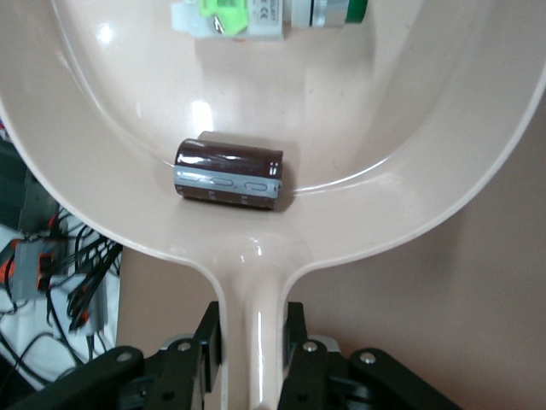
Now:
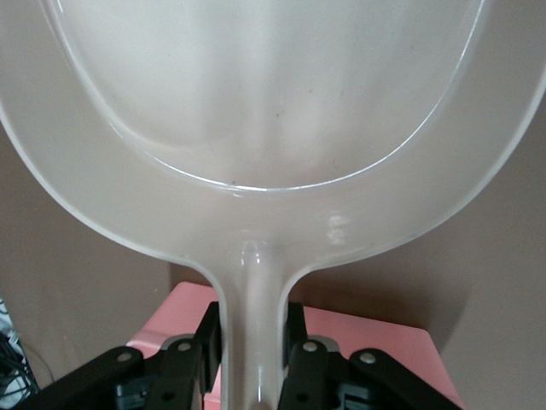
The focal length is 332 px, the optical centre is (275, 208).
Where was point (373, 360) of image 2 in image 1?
on the gripper
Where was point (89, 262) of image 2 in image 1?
hidden
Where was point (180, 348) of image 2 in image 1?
on the gripper
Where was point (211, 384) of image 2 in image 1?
on the gripper
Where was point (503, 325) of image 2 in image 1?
out of view
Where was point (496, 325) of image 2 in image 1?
out of view
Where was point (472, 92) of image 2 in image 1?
out of view
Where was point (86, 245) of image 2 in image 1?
hidden
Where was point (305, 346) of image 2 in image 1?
on the gripper
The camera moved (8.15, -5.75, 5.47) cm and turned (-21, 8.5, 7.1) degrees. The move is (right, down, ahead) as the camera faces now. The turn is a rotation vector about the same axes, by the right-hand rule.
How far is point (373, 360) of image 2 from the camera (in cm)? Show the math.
Same point in image 1: it moves with the camera, so can't triangulate
Depth ~ 10.7 cm
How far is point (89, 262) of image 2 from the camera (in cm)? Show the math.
Same point in image 1: hidden, so can't triangulate
Depth ~ 41.1 cm
